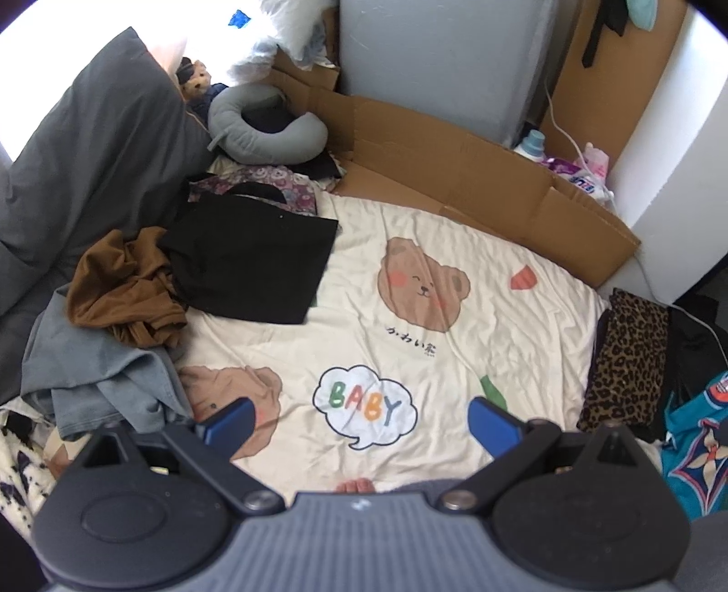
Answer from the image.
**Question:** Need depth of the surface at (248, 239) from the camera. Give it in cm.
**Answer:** 64.0 centimeters

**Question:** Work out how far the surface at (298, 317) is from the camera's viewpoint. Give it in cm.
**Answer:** 62.8 centimeters

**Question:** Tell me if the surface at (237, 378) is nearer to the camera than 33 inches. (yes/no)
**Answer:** yes

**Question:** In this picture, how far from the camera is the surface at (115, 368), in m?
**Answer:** 0.471 meters

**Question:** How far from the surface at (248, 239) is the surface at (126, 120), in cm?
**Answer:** 38.8 centimeters

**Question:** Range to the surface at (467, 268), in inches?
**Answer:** 27.3 inches

